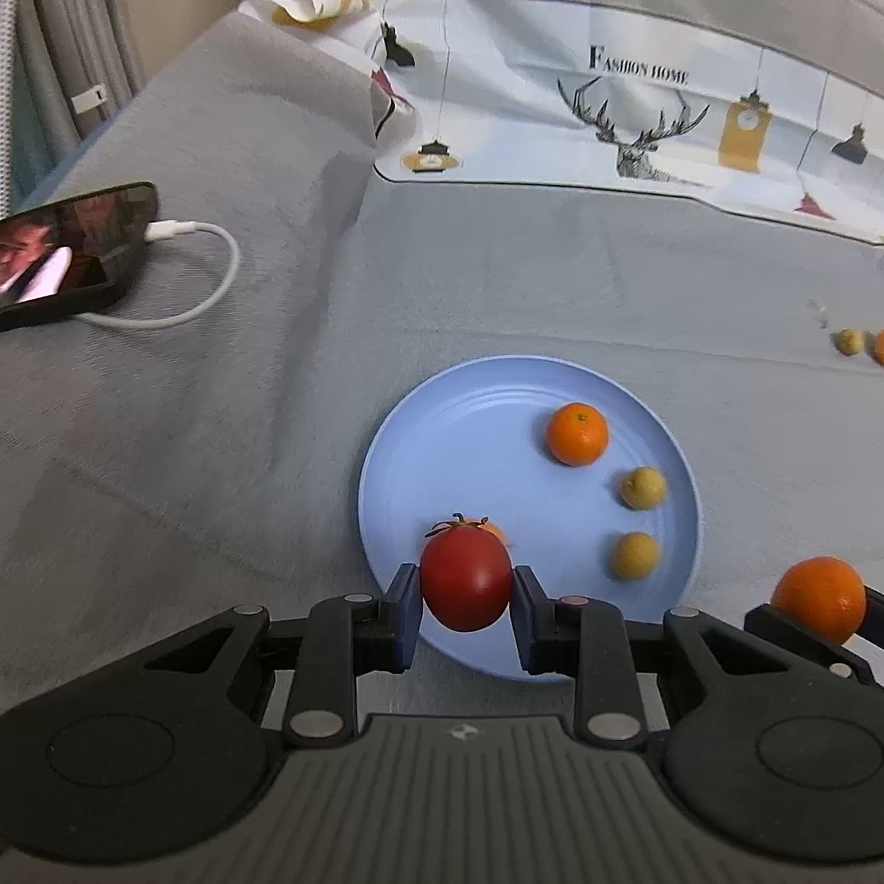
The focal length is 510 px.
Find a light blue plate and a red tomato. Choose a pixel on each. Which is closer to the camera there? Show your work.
Light blue plate: pixel (456, 436), depth ≈ 30.8 cm
Red tomato: pixel (466, 579), depth ≈ 13.4 cm
Comparison: 13.4 < 30.8
Answer: red tomato
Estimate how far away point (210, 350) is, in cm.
22.0
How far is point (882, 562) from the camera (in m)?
0.293
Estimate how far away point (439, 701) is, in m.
0.243
